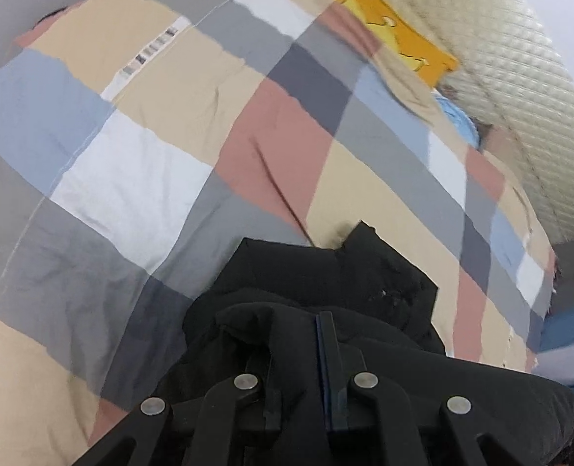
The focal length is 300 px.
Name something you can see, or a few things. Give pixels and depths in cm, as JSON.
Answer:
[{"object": "yellow pillow", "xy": [383, 13], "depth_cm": 72.8}, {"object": "checked quilt", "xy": [122, 136], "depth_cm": 35.4}, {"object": "large black garment", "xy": [348, 278], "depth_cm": 42.2}, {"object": "quilted cream headboard", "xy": [505, 47], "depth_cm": 70.2}]

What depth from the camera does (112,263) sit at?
1.021ft

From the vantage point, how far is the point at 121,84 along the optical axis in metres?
0.37

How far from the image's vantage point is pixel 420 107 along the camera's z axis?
2.460 feet

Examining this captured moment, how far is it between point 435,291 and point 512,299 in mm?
601

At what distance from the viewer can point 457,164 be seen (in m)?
0.79

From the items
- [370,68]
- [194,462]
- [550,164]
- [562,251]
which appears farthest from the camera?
[562,251]

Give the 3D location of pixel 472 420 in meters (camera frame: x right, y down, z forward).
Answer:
(0.045, 0.046, 0.053)

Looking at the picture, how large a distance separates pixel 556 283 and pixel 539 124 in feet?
3.61

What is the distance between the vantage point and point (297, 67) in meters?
0.56

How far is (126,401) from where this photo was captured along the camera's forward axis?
27.5cm

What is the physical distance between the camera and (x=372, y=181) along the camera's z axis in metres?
0.58

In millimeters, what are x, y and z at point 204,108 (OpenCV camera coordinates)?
(-130, -193, 429)

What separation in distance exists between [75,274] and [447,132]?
966 mm

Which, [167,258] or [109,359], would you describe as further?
[167,258]

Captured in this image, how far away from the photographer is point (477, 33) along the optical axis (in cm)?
72.8

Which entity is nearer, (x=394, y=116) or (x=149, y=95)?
(x=149, y=95)

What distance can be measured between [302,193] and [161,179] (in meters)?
0.22
